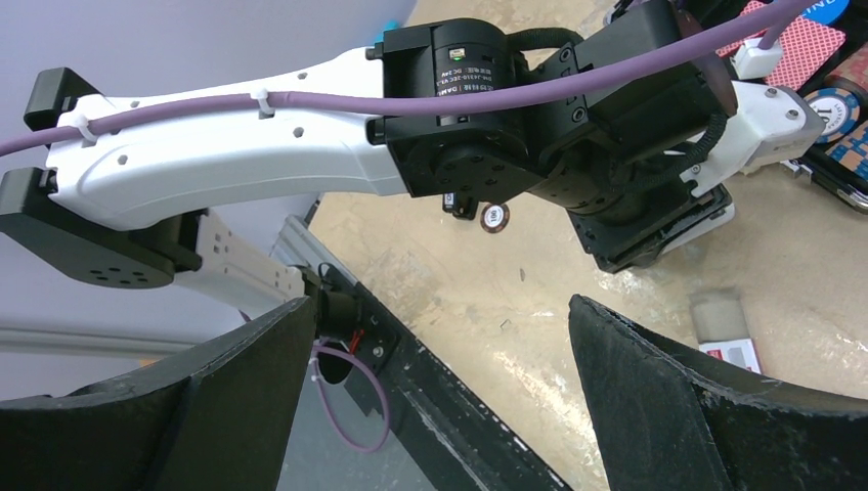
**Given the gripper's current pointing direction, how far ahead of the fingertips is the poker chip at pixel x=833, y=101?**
21.5 centimeters from the fingertips.

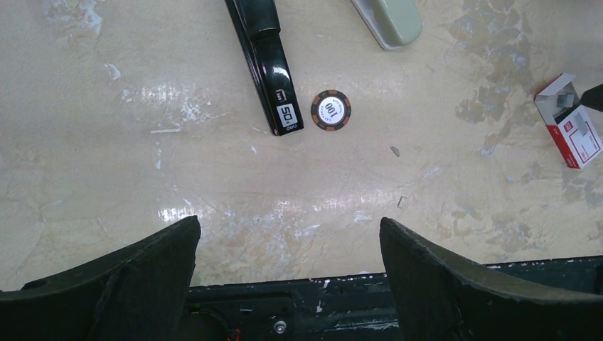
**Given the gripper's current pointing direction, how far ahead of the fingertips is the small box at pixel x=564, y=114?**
19.2 centimeters from the fingertips.

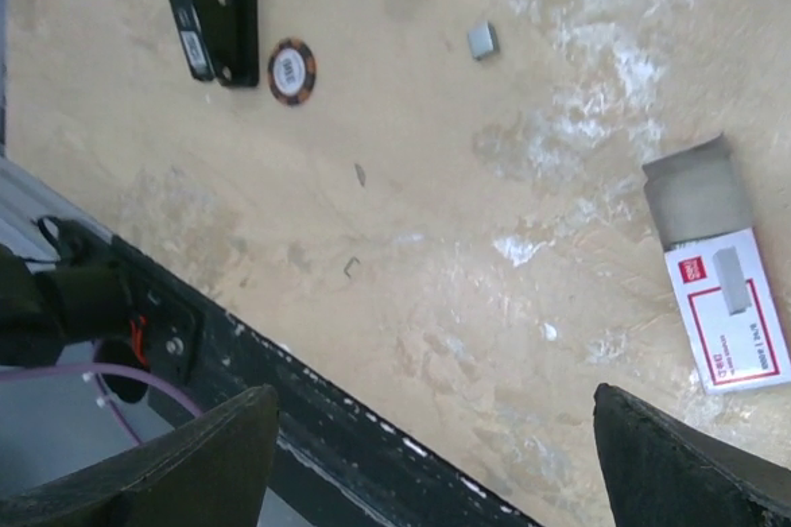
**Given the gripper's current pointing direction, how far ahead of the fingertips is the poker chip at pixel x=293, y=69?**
28.6 centimeters from the fingertips.

